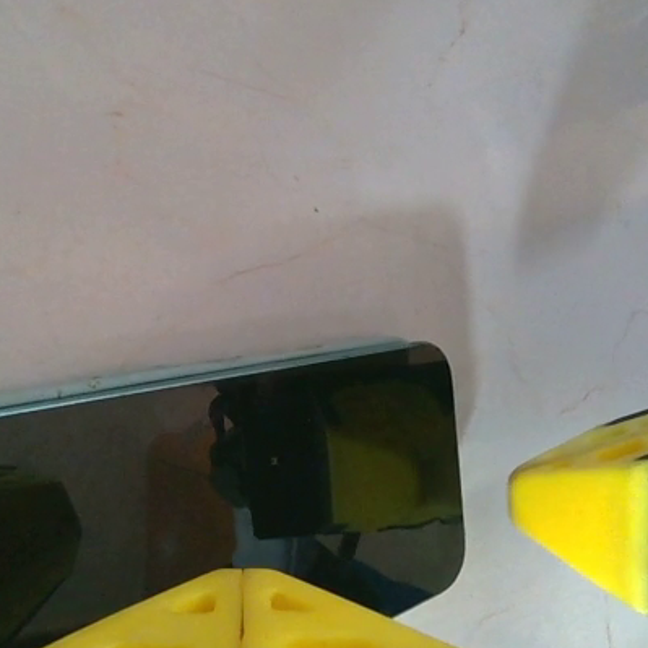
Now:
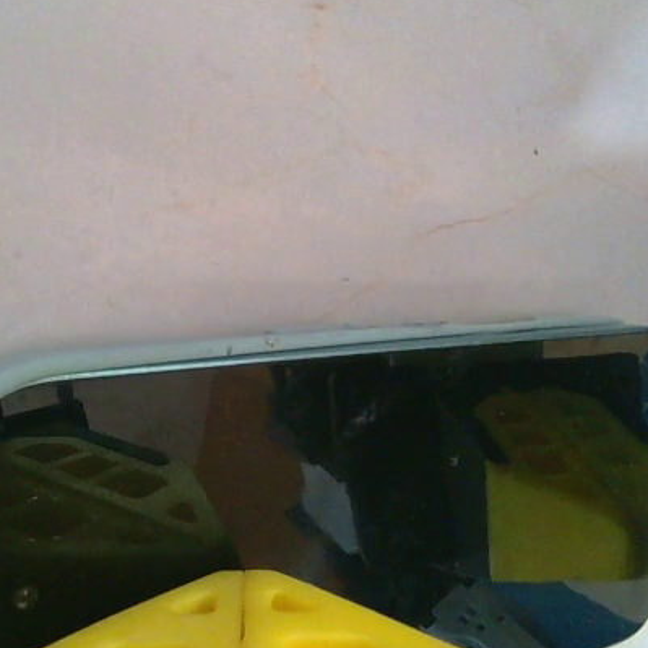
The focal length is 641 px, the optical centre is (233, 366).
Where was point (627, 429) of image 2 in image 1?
[419, 424]
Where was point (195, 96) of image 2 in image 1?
[20, 188]
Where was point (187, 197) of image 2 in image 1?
[19, 264]
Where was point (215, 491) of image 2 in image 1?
[58, 493]
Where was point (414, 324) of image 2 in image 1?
[224, 351]
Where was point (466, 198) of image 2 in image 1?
[259, 250]
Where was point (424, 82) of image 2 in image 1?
[213, 163]
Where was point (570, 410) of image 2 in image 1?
[367, 411]
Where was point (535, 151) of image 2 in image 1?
[315, 210]
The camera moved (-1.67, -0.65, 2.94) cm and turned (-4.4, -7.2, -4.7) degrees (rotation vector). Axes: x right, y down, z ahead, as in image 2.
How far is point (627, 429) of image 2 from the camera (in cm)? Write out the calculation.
Same point in image 1: (419, 424)
Lens distortion: small
Corrected for the turn = (419, 424) rotated by (4.4, 7.2, 4.7) degrees = (505, 395)
Disparity in x = 505 − 627 = -122 px
Pixels from centre = 505 − 233 = 272 px
Depth = (focal length × move right − pixels from centre × move ahead) / disparity = (641 × (-1.67) − 272 × 2.94) / (-122) = (-1070.47 − 799.68) / (-122) = -1870.15 / (-122) = 15.3 cm
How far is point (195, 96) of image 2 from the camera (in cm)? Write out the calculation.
Same point in image 1: (20, 188)
Lens distortion: small
Corrected for the turn = (20, 188) rotated by (4.4, 7.2, 4.7) degrees = (119, 127)
Disparity in x = 119 − 195 = -76 px
Pixels from centre = 119 − 233 = -114 px
Depth = (focal length × move right − pixels from centre × move ahead) / disparity = (641 × (-1.67) − (-114) × 2.94) / (-76) = (-1070.47 − (-335.16)) / (-76) = -735.31 / (-76) = 9.7 cm
